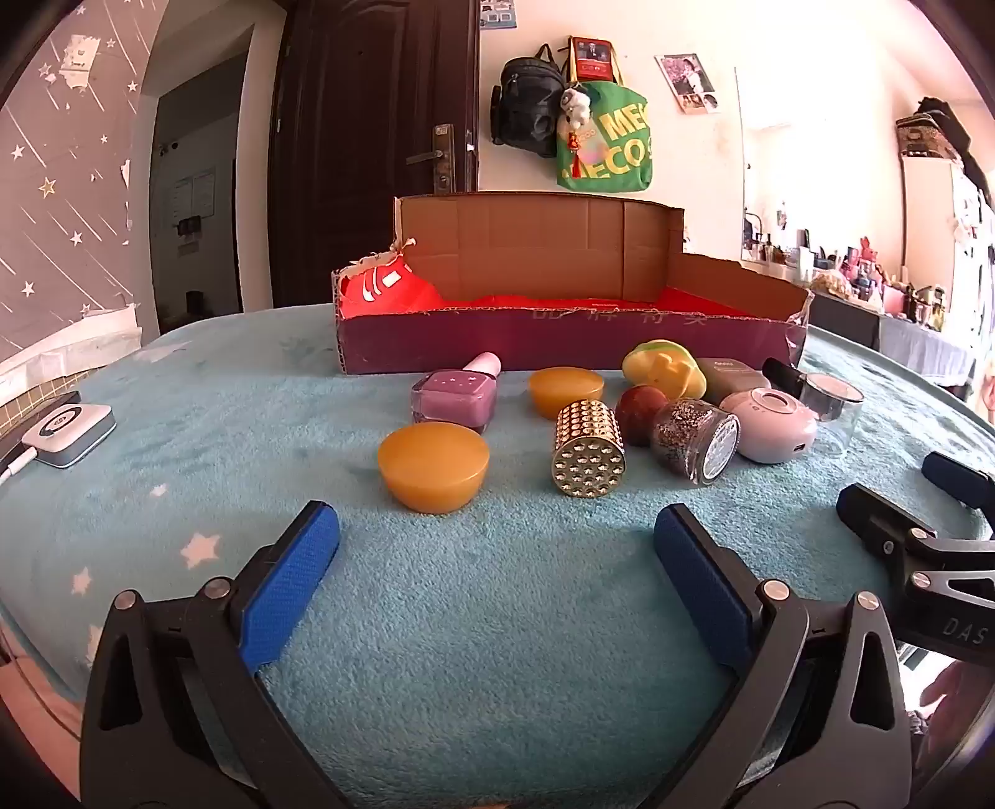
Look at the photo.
[request] Does the gold studded cylinder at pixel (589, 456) stay within the width that fits between gripper fingers opened to 5 cm?
[1] No [2] Yes
[reply] 2
[request] Toward the cardboard box at pixel (533, 279), does the gold studded cylinder need to move up or down in the image?
[1] down [2] up
[reply] 2
[request] If a person carried the gold studded cylinder to the cardboard box at pixel (533, 279), would they be moving it farther from the camera or closer to the camera?
[1] closer [2] farther
[reply] 2
[request] Destination is the purple bottle. Moving the cardboard box at pixel (533, 279) there: closer to the camera or farther from the camera?
[1] farther [2] closer
[reply] 2
